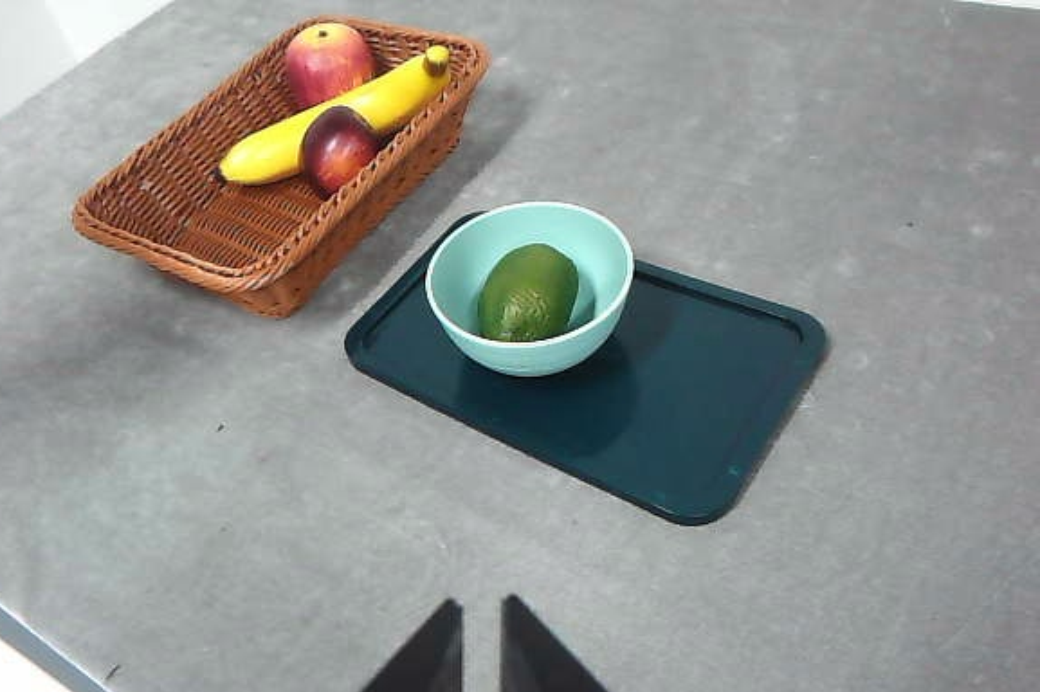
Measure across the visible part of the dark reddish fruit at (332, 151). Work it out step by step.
True span ≈ 5.4 cm
Edges: (308, 176), (363, 121)
Span in the image = sqrt((363 - 308)^2 + (176 - 121)^2) = 78 px
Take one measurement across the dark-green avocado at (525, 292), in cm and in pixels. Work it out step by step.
True span ≈ 5.8 cm
Edges: (480, 292), (577, 292)
Span in the image = 577 - 480 = 97 px
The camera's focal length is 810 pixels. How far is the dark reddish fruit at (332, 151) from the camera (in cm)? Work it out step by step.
Depth = focal length * true span / span in the image = 810 * 5.4 / 78 = 56.1 cm
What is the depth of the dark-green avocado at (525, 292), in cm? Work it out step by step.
Depth = focal length * true span / span in the image = 810 * 5.8 / 97 = 48.4 cm
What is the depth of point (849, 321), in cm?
48.6
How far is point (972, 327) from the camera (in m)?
0.470
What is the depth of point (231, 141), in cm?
64.6
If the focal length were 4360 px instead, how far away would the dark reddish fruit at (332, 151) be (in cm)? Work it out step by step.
Depth = focal length * true span / span in the image = 4360 * 5.4 / 78 = 301.8 cm
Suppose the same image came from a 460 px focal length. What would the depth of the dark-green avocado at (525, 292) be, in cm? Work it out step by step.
Depth = focal length * true span / span in the image = 460 * 5.8 / 97 = 27.5 cm
